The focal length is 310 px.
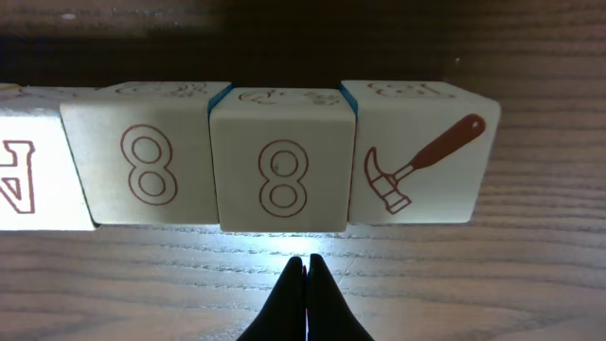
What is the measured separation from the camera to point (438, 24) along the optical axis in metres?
0.083

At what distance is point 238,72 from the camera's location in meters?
0.087

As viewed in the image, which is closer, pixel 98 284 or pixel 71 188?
pixel 71 188

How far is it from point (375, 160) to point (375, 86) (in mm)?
23

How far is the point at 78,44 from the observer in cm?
8.3

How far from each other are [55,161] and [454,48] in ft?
0.337

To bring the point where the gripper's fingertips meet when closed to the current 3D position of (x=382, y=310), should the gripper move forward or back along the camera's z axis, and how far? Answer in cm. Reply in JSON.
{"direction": "forward", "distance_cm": 3.0}

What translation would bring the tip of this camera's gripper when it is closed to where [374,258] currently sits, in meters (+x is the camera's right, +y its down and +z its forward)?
(0.028, -0.002, 0.019)

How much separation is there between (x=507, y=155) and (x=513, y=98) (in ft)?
0.061

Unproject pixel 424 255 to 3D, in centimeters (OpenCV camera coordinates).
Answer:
(4.6, 3.2, 11.4)

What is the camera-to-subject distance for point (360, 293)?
0.397ft

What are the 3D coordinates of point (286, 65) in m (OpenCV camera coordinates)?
(-0.004, -0.029, 0.086)

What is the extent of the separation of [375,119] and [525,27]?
5.8 cm

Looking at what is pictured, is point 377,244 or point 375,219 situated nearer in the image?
point 375,219

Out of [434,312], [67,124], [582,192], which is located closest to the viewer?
[67,124]

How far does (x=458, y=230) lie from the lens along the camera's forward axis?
11.0cm

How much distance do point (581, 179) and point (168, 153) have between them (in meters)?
0.129

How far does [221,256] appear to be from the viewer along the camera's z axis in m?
0.113

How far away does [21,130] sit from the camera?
62 millimetres

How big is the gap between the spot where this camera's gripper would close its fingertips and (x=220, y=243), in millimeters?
34

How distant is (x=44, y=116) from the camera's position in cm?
6.1

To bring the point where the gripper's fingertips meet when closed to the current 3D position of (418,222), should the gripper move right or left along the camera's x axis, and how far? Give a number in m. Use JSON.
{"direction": "right", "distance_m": 0.029}

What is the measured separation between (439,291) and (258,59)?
11.0 cm

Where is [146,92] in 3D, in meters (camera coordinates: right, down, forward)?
(-0.036, -0.018, 0.071)

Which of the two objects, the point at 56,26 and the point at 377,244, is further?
the point at 377,244

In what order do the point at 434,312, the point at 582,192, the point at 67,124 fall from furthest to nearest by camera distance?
the point at 434,312 → the point at 582,192 → the point at 67,124

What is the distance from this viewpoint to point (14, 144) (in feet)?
0.208
